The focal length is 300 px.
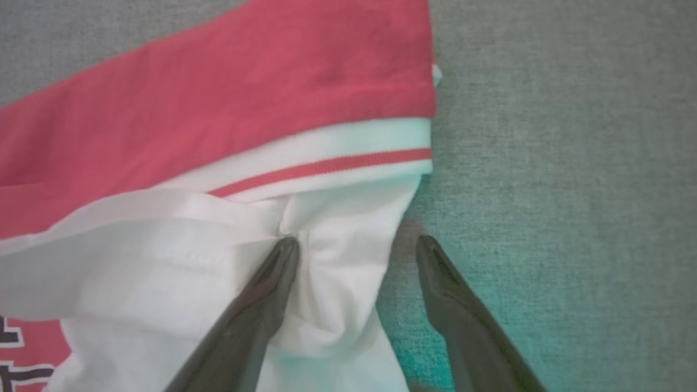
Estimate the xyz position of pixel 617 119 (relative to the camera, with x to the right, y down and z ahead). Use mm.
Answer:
(94, -27, 102)

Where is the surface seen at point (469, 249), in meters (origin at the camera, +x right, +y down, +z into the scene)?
(0.043, 0.019, 0.102)

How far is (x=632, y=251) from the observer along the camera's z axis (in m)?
0.096

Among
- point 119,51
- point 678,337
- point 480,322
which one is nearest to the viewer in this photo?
point 480,322

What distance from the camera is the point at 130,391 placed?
0.329ft

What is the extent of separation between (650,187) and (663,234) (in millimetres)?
17

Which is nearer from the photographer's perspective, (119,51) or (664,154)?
(664,154)

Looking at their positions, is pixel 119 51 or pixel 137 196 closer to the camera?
pixel 137 196

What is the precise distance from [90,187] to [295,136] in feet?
0.271

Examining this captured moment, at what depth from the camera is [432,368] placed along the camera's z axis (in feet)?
0.325

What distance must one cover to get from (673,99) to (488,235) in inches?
3.27

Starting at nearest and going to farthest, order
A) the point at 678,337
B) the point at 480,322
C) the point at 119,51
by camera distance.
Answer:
the point at 480,322 < the point at 678,337 < the point at 119,51

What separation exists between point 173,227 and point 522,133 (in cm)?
12.4

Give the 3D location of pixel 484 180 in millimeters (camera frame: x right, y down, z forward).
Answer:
(48, -5, 104)

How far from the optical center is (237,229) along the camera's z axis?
3.81 inches

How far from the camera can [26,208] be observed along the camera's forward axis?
109mm

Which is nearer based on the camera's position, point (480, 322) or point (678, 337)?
point (480, 322)

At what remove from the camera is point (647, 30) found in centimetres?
10.5

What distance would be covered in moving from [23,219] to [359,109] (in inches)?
5.26

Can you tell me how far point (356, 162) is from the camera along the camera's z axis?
3.71 inches

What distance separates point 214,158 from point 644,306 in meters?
0.157

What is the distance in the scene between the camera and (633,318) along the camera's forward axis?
0.094m

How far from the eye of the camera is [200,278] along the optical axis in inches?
3.72
